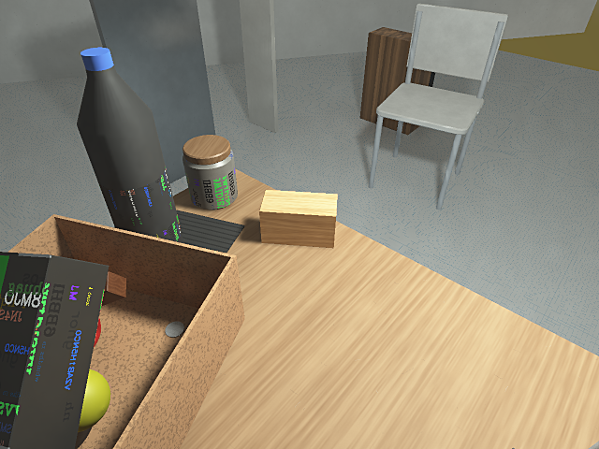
So how far is the bottle at pixel (125, 152) from the coin at pixel (174, 329)?
=> 9.2 in
Which sits further from the lens, the bottle at pixel (125, 152) or the spot at (100, 211)?
=> the spot at (100, 211)
Which is at a greater distance from the camera, the coin at pixel (174, 329) or the jar at pixel (210, 171)?
=> the jar
depth check: the spot at (193, 129) beyond the spot at (163, 293)? Answer yes or no.
=> yes
From where the camera stands, is the spot at (68, 295) or the block at pixel (298, 218) closer?
=> the spot at (68, 295)
For my depth test, please say which of the spot at (174, 391) and the spot at (254, 383) is the farther object.
=> the spot at (254, 383)
What's the depth to the spot at (127, 79)?
=> 74.4 in
